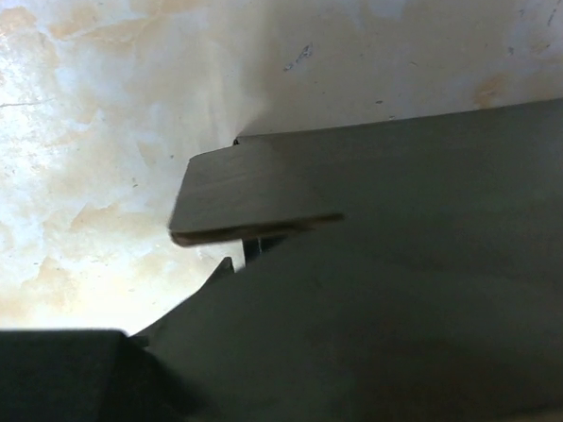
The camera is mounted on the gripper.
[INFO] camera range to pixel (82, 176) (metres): 0.14
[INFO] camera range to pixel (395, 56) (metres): 0.14
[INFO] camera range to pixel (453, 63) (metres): 0.14
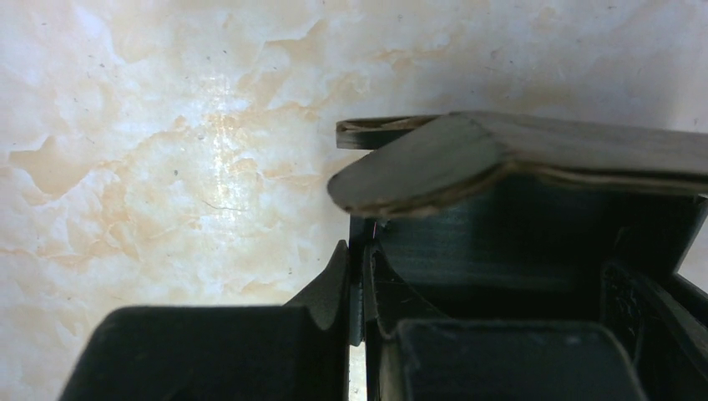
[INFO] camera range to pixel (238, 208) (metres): 0.18
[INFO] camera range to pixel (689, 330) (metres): 0.12
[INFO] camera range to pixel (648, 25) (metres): 0.14
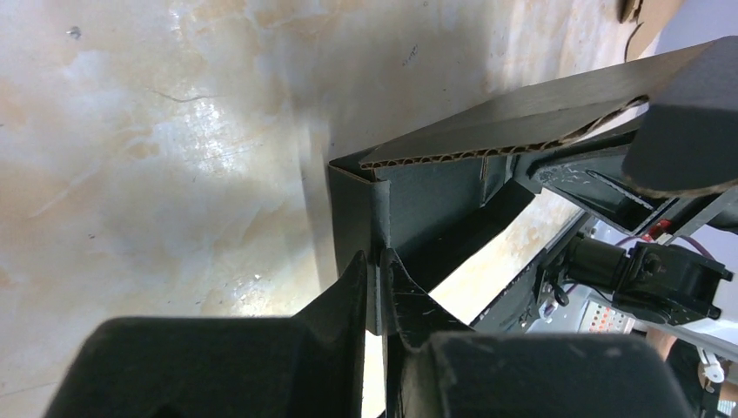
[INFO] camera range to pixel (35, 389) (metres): 0.10
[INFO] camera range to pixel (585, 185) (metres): 0.26
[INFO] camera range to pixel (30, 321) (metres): 0.09
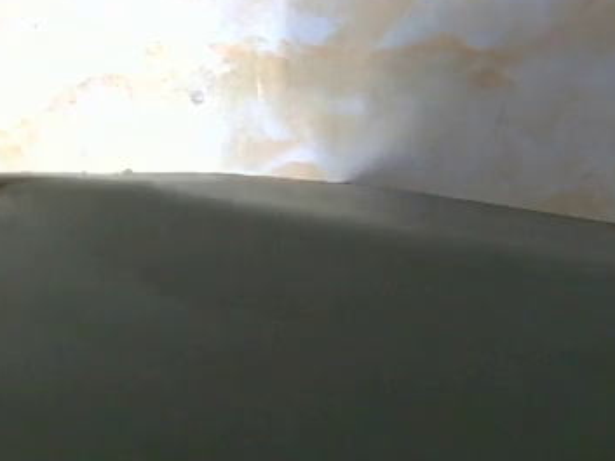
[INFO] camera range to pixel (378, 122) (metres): 0.14
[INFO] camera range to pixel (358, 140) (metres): 0.14
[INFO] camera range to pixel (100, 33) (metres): 0.15
